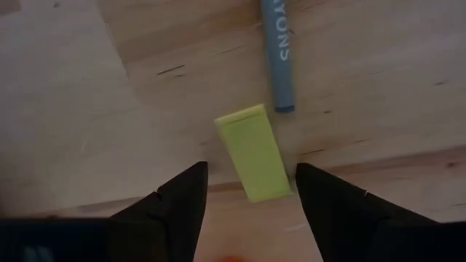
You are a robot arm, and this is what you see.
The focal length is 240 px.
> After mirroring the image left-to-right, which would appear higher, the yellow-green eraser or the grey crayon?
The grey crayon.
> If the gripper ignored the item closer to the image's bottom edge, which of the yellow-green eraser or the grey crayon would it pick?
The grey crayon.
